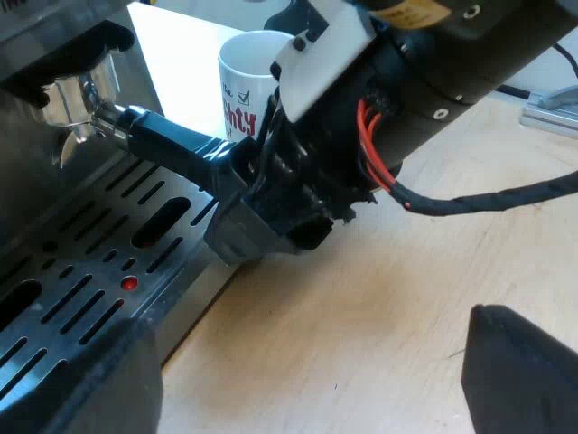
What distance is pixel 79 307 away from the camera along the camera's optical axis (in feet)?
1.12

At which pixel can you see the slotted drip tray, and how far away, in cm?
(90, 261), 36.9 cm

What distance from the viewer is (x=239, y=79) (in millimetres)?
468

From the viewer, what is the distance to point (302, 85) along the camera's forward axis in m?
0.23

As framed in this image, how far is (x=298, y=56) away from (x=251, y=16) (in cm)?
139.9

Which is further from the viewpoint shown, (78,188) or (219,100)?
(219,100)

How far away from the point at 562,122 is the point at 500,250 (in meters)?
0.19

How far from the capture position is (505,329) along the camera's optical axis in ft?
0.33

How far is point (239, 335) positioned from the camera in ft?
1.30

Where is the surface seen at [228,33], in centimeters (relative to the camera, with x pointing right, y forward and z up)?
(-8.7, 70.7, 25.2)

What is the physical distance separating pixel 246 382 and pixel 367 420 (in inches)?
3.29

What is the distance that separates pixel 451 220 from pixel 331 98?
0.28 m

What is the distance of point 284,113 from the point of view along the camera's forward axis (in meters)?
0.24

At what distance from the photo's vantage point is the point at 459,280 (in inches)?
17.05

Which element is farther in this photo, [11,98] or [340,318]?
[340,318]

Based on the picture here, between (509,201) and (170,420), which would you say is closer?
(509,201)

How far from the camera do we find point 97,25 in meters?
0.29

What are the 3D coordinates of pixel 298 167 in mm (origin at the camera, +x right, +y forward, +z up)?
(1, 244, 28)

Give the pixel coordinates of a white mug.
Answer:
(248, 86)

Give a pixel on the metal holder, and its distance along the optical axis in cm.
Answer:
(71,98), 29.2 cm
